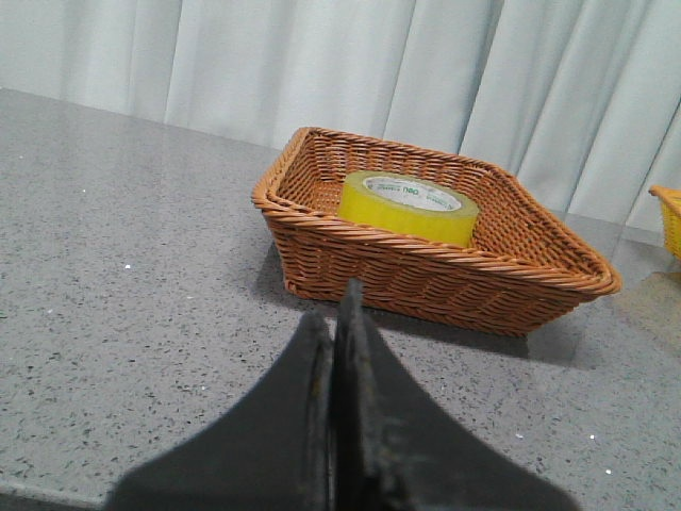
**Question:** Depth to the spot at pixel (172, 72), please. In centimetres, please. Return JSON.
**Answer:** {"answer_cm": 74.2}

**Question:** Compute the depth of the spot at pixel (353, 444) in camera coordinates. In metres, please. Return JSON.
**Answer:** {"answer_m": 0.074}

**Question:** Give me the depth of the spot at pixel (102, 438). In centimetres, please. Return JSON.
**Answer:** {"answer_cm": 20.9}

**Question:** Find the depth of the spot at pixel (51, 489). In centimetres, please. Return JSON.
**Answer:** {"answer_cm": 18.3}

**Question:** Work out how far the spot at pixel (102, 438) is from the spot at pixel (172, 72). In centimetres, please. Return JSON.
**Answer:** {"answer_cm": 63.1}

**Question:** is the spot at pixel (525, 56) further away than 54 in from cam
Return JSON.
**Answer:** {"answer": false}

